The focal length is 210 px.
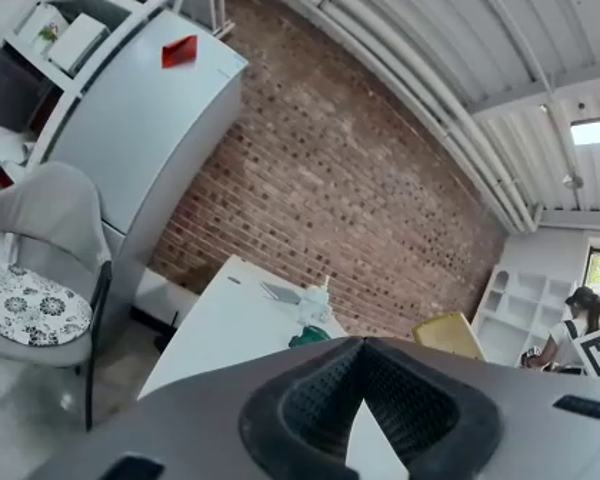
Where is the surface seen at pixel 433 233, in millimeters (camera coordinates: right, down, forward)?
(1350, -60, 1920)

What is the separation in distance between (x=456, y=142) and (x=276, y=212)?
185.1 centimetres

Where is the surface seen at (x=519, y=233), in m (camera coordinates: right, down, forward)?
(3.175, -0.071, 2.136)

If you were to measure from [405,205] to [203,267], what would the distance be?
67.82 inches

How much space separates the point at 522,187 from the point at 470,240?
3.712 feet

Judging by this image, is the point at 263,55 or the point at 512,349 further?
the point at 512,349

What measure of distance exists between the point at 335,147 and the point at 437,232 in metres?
1.37

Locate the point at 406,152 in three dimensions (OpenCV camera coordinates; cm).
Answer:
(95.2, -82.9, 173.7)

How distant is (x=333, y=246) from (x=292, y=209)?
436 mm

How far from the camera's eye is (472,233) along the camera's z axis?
81.45 inches

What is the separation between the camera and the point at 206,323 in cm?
51.2

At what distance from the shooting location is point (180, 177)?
1.11 meters

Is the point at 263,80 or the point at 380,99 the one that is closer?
the point at 263,80

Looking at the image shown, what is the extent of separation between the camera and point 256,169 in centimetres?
150.4

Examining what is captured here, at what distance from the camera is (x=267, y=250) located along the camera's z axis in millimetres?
1592

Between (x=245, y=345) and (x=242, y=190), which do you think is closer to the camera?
(x=245, y=345)

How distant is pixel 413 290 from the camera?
6.361 ft

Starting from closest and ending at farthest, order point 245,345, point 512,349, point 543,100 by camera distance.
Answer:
point 245,345, point 543,100, point 512,349

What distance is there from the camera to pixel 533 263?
1.79 m

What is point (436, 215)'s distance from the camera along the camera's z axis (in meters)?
1.90

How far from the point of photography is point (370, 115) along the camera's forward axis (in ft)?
5.32

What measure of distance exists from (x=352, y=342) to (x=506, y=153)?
9.628 feet

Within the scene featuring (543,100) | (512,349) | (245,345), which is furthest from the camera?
(512,349)
